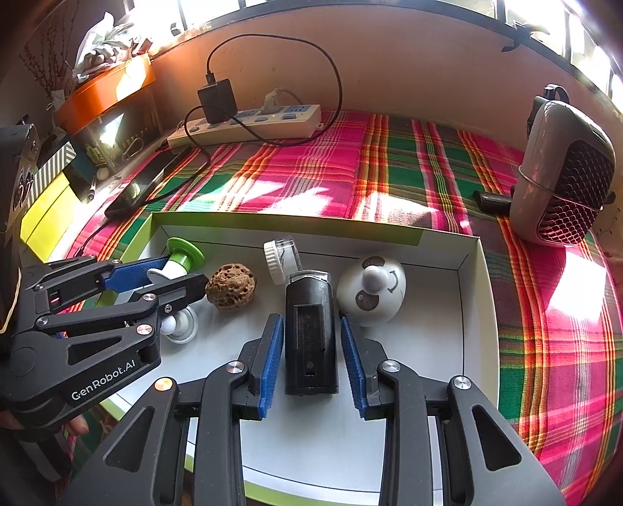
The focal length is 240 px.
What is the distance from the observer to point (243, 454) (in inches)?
3.72

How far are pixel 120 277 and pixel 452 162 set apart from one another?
1.102 ft

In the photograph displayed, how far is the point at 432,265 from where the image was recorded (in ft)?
0.472

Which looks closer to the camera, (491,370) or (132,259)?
(491,370)

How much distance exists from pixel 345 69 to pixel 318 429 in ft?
1.415

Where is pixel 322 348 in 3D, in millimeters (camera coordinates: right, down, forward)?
(6, 41, 108)

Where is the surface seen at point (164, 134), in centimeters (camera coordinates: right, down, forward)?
(-34.0, -29.5, 42.5)

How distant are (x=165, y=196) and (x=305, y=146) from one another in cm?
18.0

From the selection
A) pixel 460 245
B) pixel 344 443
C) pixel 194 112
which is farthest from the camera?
pixel 194 112

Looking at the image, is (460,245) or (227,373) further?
(460,245)

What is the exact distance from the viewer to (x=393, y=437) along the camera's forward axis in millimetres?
47

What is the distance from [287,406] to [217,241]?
0.130 meters

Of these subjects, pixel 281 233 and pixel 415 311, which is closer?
pixel 415 311

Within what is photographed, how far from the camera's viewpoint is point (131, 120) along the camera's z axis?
0.331 metres

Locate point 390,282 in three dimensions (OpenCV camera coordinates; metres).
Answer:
(0.042, 0.011, 0.120)

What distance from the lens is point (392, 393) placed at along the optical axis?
0.220ft

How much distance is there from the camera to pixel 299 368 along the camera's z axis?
104 mm

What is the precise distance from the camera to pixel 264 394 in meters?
0.069

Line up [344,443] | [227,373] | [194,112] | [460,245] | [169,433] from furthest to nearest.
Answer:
[194,112], [460,245], [344,443], [227,373], [169,433]

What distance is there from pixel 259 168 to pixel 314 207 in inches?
3.75

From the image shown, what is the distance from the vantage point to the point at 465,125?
0.284 metres

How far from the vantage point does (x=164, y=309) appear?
0.110 m

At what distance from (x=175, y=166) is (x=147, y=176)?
0.149 ft
